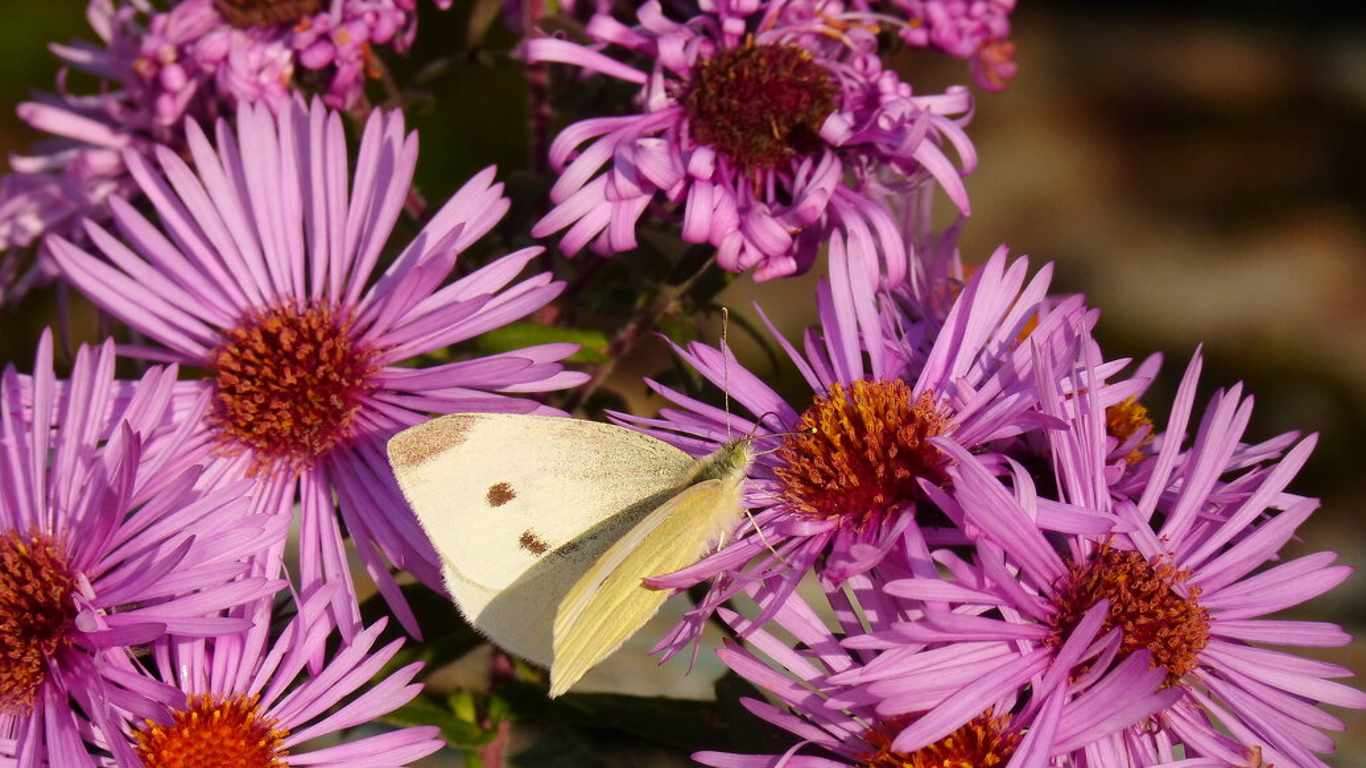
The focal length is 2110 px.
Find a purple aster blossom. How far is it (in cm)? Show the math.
Position in the image: (316, 323)
Opposite edges: (192, 128), (438, 579)
Size in pixels = √((438 - 192)² + (579 - 128)²) = 514 px
Real size ≈ 4.5 cm
Depth = focal length × real size / size in pixels = 2110 × 4.5 / 514 = 18.5 cm
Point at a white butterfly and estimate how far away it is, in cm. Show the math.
Position in the image: (561, 525)
Opposite edges: (409, 504), (726, 539)
Size in pixels = √((726 - 409)² + (539 - 504)²) = 319 px
Real size ≈ 2.6 cm
Depth = focal length × real size / size in pixels = 2110 × 2.6 / 319 = 17.2 cm
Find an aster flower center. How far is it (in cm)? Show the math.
Position in the image: (862, 451)
Opposite edges: (783, 491), (945, 411)
Size in pixels = √((945 - 783)² + (491 - 411)²) = 181 px
Real size ≈ 1.5 cm
Depth = focal length × real size / size in pixels = 2110 × 1.5 / 181 = 17.5 cm
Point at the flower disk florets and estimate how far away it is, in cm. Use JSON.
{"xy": [1, 619], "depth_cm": 17.5}
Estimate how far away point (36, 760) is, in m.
0.166
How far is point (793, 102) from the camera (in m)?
0.183
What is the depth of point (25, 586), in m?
0.176
